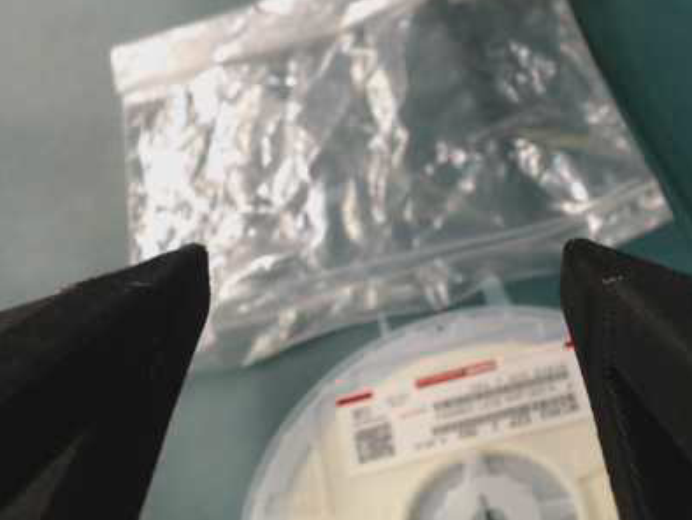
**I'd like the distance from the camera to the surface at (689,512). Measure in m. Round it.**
roughly 0.12 m

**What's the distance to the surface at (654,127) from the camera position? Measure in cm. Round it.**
roughly 47 cm

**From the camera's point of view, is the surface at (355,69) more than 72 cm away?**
no

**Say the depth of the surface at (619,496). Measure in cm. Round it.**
roughly 13 cm

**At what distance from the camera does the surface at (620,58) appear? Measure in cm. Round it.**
roughly 49 cm

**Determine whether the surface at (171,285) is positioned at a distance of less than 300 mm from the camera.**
yes

